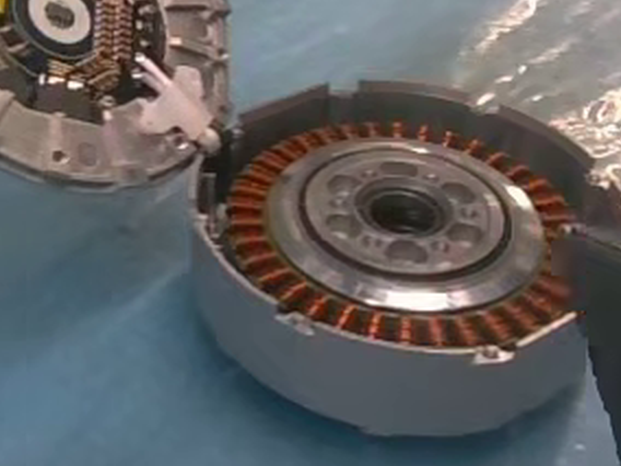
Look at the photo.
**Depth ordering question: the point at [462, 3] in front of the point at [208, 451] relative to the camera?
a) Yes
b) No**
b

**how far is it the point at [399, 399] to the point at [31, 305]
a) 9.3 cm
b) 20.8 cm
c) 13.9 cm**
a

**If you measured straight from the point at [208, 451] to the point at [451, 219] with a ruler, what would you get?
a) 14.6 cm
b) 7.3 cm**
b

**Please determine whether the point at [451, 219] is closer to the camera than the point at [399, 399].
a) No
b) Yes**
a

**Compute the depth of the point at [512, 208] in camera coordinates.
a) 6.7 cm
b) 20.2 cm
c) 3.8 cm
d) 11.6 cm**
b

